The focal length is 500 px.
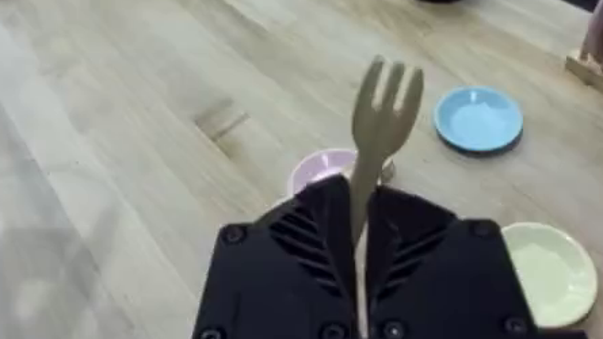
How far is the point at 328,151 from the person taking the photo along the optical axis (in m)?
0.440

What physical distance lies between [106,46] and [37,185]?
0.662ft

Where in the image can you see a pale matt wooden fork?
[384,117]

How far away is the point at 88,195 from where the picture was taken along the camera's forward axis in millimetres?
471

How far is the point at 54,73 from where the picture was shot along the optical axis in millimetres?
595

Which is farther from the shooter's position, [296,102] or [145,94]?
[145,94]

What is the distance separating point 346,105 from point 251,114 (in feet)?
0.312

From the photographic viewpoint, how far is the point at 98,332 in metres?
0.387

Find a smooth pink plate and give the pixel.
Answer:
[323, 168]

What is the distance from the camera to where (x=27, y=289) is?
421 mm

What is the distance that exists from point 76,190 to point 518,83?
430 mm

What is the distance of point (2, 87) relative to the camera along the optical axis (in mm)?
596

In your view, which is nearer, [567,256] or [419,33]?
[567,256]

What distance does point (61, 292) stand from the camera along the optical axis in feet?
1.359

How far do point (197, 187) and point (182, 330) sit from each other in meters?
0.128

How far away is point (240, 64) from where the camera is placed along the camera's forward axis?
55.3 centimetres

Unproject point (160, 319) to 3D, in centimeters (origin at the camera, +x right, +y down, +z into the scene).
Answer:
(-10.2, 11.0, 38.3)

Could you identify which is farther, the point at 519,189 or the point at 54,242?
the point at 54,242

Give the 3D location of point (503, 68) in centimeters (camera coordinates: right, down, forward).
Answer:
(20.6, -10.3, 48.3)
